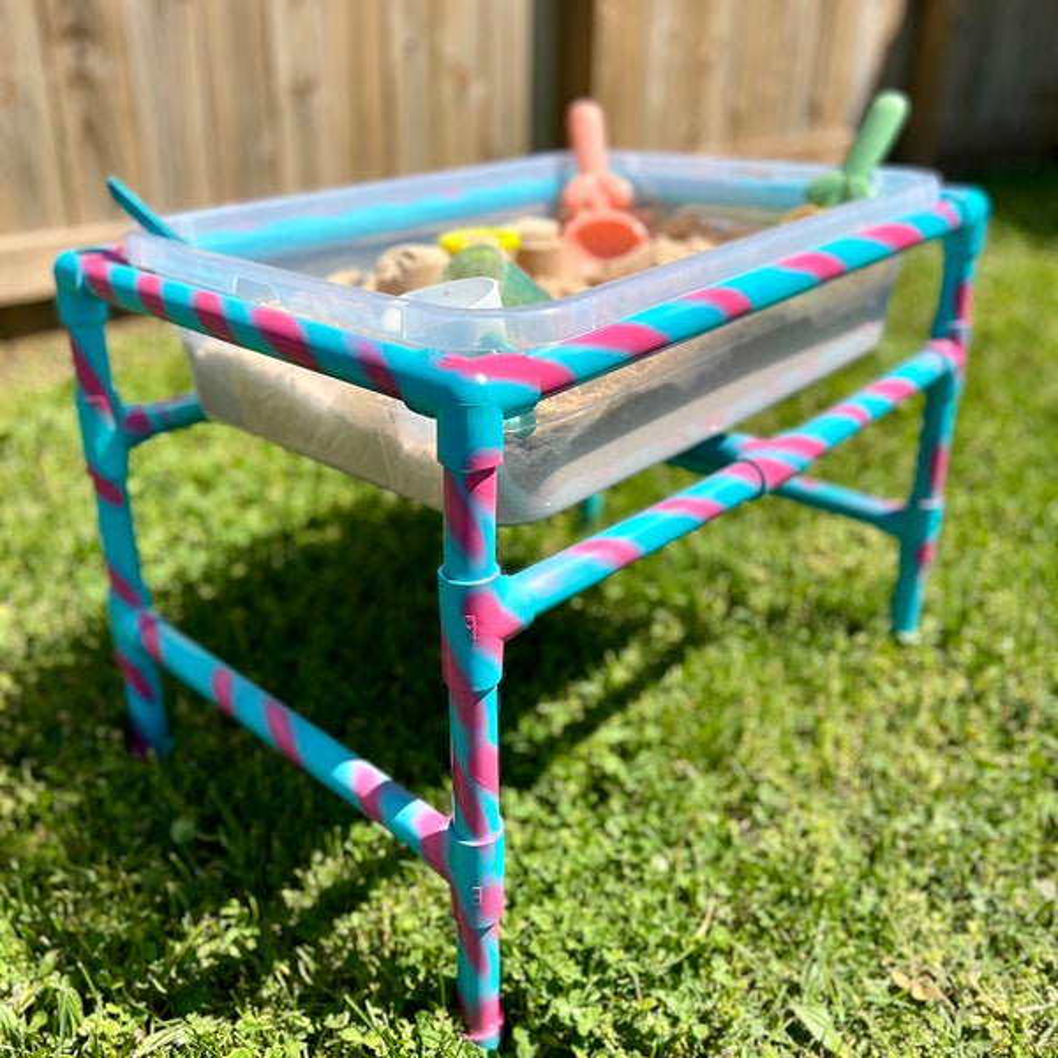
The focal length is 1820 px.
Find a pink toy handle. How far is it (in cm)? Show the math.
Pixel: (591, 163)
Edges: (581, 99), (600, 208)
Apparent size = sqrt((600 - 581)^2 + (208 - 99)^2) = 111 px
Real size ≈ 11.5 cm
Distance from the camera = focal length * real size / apparent size = 1820 * 11.5 / 111 = 188.6 cm
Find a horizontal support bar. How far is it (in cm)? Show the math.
Pixel: (729, 484)
Edges: (524, 596), (958, 353)
Apparent size = sqrt((958 - 524)^2 + (596 - 353)^2) = 497 px
Real size ≈ 40.5 cm
Distance from the camera = focal length * real size / apparent size = 1820 * 40.5 / 497 = 148.3 cm
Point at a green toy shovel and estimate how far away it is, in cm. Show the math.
Pixel: (863, 154)
Edges: (824, 205), (905, 96)
Apparent size = sqrt((905 - 824)^2 + (205 - 96)^2) = 136 px
Real size ≈ 13.1 cm
Distance from the camera = focal length * real size / apparent size = 1820 * 13.1 / 136 = 175.3 cm
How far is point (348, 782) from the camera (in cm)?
141.5
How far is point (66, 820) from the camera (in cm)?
164.2
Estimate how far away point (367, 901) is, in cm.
156.9
